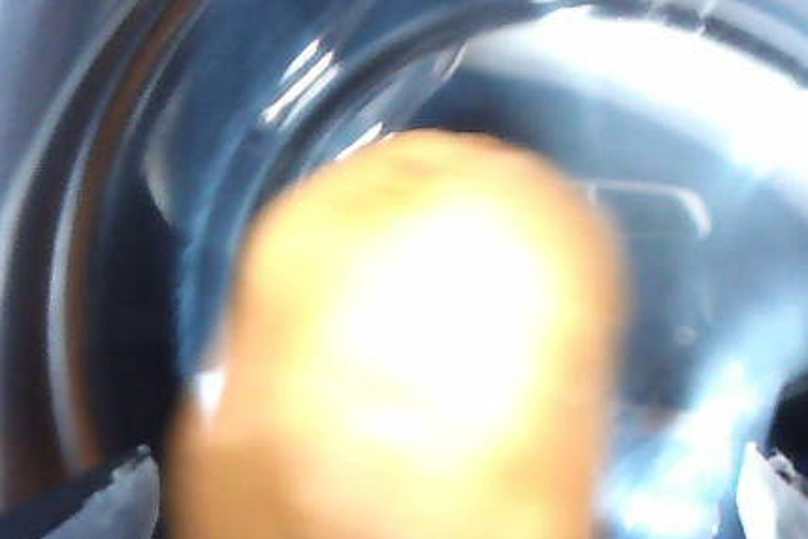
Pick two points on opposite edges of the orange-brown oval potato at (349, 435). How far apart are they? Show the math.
True size ≈ 5.7 cm
Edges: (182, 412), (596, 470)
Size in the image = √((596 - 182)² + (470 - 412)²) = 418 px
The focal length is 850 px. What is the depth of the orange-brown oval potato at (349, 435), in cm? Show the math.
Depth = focal length · true size / size in the image = 850 · 5.7 / 418 = 11.6 cm
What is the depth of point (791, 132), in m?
0.166
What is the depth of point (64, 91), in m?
0.124
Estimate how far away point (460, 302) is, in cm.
11.1
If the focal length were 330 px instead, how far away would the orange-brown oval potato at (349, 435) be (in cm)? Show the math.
Depth = focal length · true size / size in the image = 330 · 5.7 / 418 = 4.5 cm
